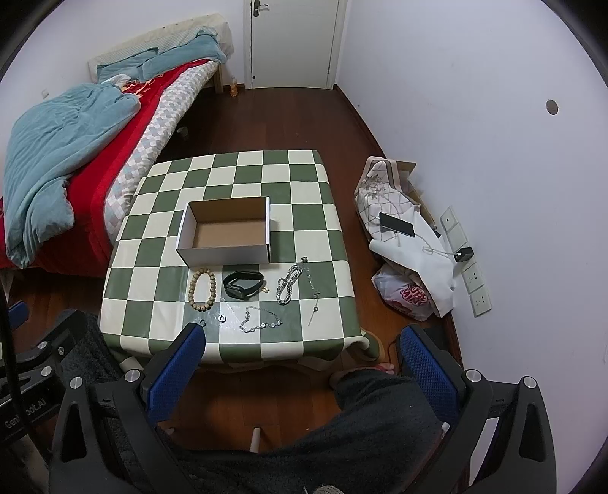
Prompt: Were this image turned on its side clockwise, would the phone be shown above or below the black smartwatch?
Response: Below

Prompt: If a vertical crop line were drawn between the black smartwatch and the phone, which side, right or left, should you keep to retain the phone?
Response: Right

Prompt: With +z pointing forward from the camera, does the black smartwatch have the greater z coordinate compared with the phone?
Response: No

